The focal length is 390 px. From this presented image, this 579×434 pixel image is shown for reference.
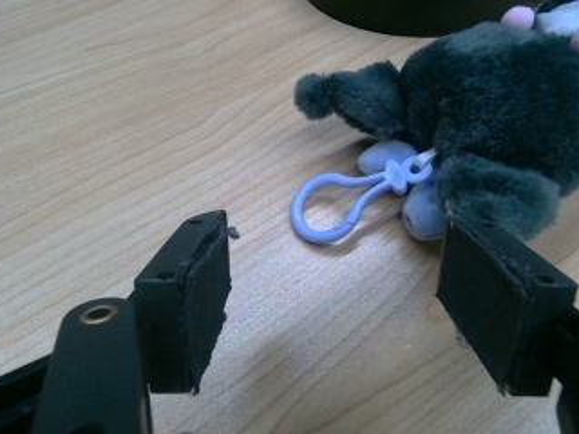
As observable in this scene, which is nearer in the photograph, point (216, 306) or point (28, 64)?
point (216, 306)

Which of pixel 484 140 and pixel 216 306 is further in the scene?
pixel 484 140

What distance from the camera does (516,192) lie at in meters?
0.113

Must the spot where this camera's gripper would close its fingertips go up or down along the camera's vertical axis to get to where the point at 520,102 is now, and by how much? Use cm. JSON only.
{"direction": "up", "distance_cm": 4.2}

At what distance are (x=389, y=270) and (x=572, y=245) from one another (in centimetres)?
6.5

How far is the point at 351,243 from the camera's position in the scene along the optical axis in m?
0.141

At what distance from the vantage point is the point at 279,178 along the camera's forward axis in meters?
0.161

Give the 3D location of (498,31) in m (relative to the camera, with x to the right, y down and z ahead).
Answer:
(0.068, -0.060, 0.125)

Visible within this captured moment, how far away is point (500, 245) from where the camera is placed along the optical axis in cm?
7.8

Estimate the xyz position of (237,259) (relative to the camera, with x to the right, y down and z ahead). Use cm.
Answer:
(-1.8, 1.5, 14.1)

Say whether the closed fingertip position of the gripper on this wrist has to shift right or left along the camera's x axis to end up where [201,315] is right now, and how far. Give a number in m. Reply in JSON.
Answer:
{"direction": "left", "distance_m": 0.030}

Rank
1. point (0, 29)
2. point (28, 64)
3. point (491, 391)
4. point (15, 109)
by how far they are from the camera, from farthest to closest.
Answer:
point (0, 29) > point (28, 64) > point (15, 109) > point (491, 391)

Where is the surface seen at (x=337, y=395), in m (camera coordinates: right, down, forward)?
(0.014, 0.052, 0.113)

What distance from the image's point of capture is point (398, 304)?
0.415 feet

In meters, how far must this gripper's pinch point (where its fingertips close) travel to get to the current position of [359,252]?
0.028

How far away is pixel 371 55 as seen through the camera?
202 millimetres

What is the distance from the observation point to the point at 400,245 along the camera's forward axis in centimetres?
13.9

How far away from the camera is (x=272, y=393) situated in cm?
11.5

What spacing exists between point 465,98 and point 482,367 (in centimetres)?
8.2

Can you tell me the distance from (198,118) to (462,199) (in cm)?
12.4

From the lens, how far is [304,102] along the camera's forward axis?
143 mm

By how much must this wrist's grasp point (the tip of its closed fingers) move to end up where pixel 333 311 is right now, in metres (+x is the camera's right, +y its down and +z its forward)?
(0.002, 0.023, 0.014)

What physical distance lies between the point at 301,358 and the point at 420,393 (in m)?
0.036

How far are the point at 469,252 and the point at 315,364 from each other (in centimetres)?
6.0

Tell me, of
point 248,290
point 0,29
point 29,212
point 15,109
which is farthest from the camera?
point 0,29

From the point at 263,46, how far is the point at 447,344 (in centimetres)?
17.5
